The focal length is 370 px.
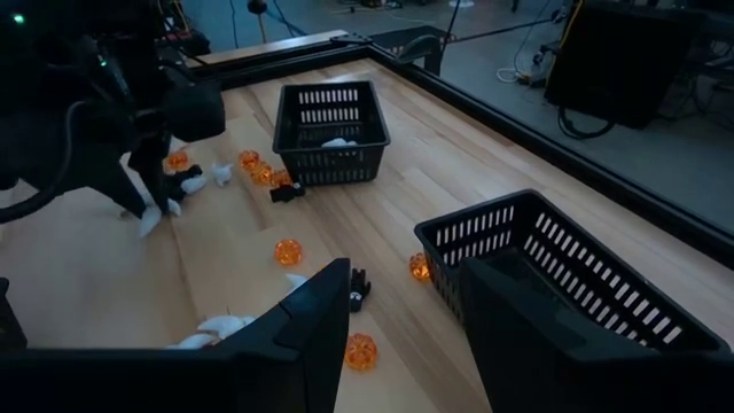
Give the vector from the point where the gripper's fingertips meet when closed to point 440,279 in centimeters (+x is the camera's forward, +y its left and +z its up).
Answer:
(16.0, -3.9, -3.3)

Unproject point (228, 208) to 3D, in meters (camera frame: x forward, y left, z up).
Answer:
(0.370, 0.142, -0.001)

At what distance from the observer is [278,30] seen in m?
3.21

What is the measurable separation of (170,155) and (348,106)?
21.7 cm

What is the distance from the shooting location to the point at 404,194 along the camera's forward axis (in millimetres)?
385

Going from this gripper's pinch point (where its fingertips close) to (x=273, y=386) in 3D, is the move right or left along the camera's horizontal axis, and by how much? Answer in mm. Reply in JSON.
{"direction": "left", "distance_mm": 23}

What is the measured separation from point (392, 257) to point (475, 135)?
231mm

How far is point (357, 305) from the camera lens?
276mm

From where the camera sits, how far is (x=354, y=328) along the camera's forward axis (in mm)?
268

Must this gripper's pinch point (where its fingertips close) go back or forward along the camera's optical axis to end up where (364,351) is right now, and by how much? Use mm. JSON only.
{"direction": "forward", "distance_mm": 143}

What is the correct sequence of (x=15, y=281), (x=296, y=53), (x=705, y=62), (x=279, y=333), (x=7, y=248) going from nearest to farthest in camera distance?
(x=279, y=333), (x=15, y=281), (x=7, y=248), (x=296, y=53), (x=705, y=62)

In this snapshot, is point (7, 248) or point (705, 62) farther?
point (705, 62)

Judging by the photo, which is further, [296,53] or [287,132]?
[296,53]

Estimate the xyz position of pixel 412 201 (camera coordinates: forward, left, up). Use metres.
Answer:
(0.376, -0.041, 0.006)

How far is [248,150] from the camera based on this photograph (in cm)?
44.2

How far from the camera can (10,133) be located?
0.21 m

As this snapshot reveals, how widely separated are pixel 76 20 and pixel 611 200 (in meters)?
0.47

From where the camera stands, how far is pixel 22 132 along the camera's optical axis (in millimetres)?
216

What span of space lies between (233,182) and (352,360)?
0.798 feet

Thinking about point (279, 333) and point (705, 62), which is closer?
point (279, 333)

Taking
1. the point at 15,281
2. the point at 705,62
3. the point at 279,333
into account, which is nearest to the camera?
the point at 279,333

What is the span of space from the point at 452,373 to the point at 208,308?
0.602ft

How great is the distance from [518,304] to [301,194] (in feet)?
1.06

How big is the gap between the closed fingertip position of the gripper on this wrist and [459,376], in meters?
0.17

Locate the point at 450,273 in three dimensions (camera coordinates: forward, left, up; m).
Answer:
(0.246, -0.051, -0.044)

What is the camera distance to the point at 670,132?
216.4 cm

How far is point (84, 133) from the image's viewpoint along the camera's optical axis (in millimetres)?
230
